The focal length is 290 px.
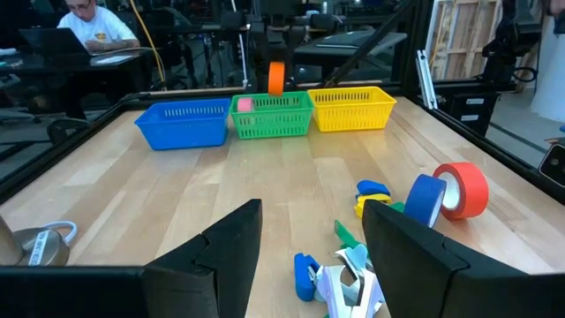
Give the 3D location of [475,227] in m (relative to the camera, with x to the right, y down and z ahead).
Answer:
(0.201, 0.069, 0.299)

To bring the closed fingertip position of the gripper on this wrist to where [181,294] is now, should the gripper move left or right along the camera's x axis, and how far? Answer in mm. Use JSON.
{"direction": "left", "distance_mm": 26}

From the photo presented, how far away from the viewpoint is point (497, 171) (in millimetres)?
399

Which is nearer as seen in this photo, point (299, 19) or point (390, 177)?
point (390, 177)

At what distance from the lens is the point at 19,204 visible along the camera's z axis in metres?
0.376

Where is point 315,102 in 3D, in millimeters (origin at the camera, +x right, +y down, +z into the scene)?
(65, -128, 608)

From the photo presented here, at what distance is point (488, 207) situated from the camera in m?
0.329

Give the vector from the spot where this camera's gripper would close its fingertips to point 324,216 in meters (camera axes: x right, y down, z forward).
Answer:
(0.036, 0.044, 0.223)

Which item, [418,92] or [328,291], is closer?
[328,291]

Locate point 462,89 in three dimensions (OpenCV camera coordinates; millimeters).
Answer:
(459, -188, 734)

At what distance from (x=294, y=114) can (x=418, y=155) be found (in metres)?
0.213

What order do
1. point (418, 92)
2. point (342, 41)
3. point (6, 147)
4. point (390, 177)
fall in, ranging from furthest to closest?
point (6, 147) → point (342, 41) → point (418, 92) → point (390, 177)

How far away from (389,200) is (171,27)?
291.2 cm

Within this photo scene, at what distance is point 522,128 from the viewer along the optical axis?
225.4cm

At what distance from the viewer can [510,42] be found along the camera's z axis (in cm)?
68.1

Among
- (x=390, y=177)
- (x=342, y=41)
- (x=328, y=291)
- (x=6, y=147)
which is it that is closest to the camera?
(x=328, y=291)

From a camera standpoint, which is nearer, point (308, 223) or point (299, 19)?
point (308, 223)

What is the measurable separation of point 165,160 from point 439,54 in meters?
3.369

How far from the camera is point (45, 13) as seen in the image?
2337 mm

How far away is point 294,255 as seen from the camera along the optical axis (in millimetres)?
283

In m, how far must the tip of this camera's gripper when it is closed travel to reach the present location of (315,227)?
0.216

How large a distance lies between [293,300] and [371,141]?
0.339 metres

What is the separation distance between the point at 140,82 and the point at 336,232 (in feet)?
7.259

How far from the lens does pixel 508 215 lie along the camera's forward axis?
0.312 meters

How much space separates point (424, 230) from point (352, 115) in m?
0.468

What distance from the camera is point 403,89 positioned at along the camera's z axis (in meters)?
0.731

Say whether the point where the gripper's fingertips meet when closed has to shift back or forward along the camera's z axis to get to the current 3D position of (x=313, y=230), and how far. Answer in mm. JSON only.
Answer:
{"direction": "forward", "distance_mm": 202}
